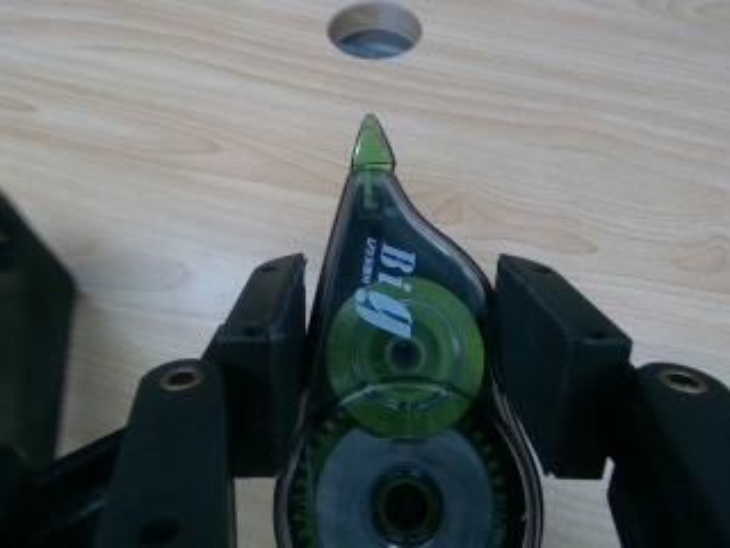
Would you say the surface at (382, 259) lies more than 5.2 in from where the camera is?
No
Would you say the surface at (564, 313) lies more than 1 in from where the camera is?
Yes
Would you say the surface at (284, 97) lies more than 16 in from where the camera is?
No
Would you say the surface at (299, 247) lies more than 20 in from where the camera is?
No
